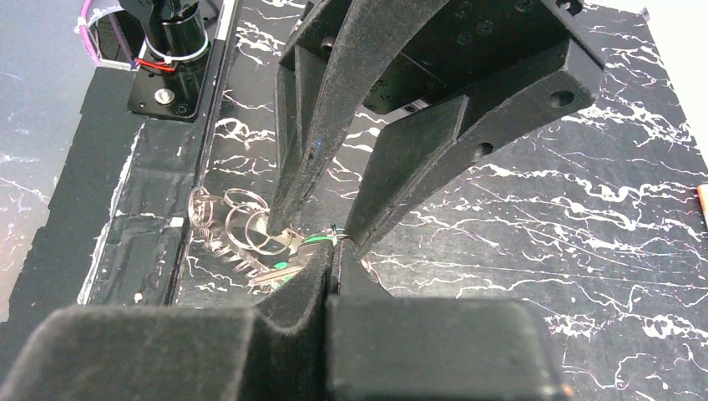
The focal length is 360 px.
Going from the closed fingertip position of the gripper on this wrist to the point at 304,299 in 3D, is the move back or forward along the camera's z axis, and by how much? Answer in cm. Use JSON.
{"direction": "back", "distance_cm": 6.3}

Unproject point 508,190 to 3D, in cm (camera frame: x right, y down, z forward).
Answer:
(18.9, -1.7, 44.3)

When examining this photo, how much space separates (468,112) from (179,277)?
0.298m

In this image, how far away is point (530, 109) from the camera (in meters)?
0.123

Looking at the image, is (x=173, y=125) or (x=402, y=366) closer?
(x=402, y=366)

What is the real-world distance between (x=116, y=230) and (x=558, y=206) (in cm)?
49.0

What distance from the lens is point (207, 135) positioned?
0.389m

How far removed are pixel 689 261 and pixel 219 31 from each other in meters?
0.661

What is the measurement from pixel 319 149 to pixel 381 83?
0.053 meters

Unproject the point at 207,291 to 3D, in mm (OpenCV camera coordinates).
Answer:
(-134, 80, 328)

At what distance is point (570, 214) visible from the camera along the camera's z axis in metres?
0.449

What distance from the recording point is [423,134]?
6.02 inches

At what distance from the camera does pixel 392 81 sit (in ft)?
0.518

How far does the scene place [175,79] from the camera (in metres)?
0.400

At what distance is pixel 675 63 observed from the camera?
2.036 feet

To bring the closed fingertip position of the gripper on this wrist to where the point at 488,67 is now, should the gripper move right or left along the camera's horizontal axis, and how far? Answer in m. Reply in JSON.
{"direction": "right", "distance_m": 0.057}

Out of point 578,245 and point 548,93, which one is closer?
point 548,93

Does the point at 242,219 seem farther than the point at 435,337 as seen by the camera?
Yes

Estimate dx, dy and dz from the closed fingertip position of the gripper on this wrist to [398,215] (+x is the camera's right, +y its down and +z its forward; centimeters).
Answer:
(2.7, -1.3, 0.5)

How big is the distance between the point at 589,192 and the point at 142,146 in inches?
21.16

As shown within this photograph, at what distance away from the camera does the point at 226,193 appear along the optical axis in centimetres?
36.8

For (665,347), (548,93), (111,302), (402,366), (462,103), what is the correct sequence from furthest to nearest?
1. (665,347)
2. (111,302)
3. (462,103)
4. (548,93)
5. (402,366)

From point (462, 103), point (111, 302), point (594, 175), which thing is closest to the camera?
point (462, 103)

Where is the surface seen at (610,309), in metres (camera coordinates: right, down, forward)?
(0.291, 0.120, 0.407)

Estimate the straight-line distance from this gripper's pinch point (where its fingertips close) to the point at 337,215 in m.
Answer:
0.235

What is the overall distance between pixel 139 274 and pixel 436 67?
31.3 cm

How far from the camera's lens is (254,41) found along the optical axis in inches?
17.85
